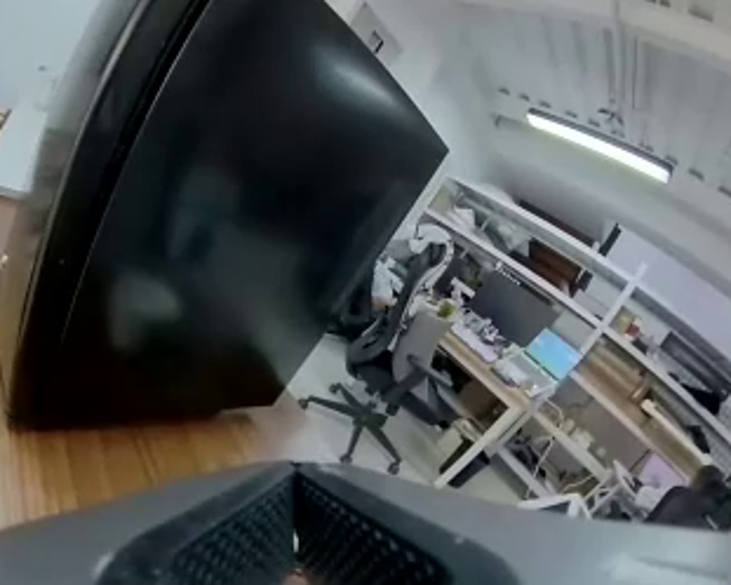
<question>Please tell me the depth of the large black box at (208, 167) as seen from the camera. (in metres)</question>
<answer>0.241</answer>
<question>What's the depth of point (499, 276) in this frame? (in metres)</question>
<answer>2.813</answer>
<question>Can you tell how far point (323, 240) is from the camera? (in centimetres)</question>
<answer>38.3</answer>
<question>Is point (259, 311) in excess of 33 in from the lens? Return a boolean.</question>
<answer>false</answer>
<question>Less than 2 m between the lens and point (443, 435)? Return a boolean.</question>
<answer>false</answer>
